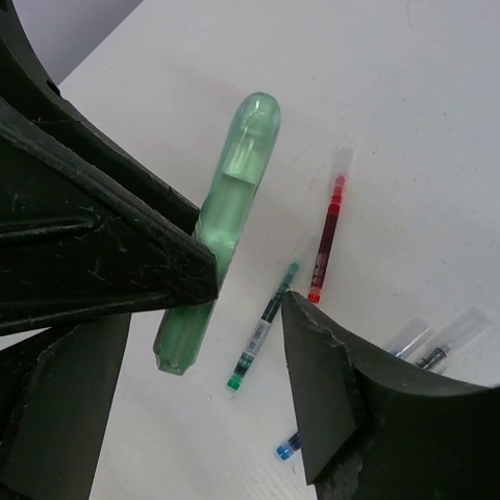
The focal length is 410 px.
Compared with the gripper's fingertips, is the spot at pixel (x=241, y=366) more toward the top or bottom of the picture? Bottom.
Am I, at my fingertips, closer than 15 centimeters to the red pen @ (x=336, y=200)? No.
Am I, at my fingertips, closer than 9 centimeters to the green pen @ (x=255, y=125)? Yes.
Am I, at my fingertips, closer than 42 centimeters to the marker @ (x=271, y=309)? Yes.
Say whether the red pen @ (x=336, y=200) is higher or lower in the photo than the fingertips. Higher.
